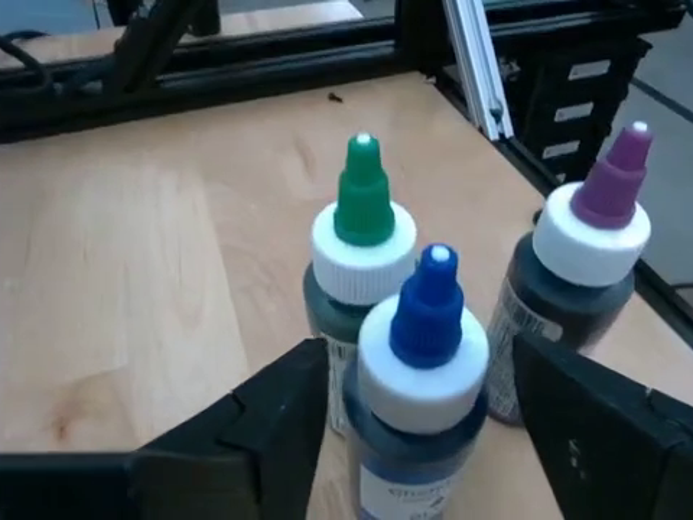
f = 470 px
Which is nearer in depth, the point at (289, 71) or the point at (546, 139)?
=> point at (289, 71)
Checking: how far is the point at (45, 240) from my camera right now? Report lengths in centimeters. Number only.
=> 25.8
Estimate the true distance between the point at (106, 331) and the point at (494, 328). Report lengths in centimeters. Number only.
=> 16.9
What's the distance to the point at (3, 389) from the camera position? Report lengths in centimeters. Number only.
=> 19.8
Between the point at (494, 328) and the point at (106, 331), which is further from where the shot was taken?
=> point at (106, 331)
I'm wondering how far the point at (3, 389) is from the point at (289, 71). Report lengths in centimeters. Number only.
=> 26.9
